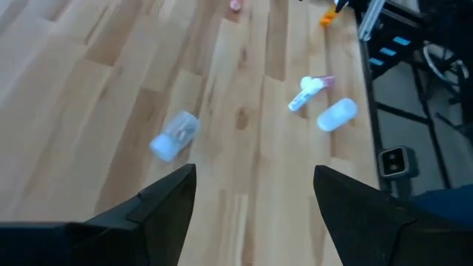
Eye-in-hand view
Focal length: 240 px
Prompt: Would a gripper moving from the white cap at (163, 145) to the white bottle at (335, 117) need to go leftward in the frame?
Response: No

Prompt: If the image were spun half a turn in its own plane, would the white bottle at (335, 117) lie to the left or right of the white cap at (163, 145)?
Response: Left

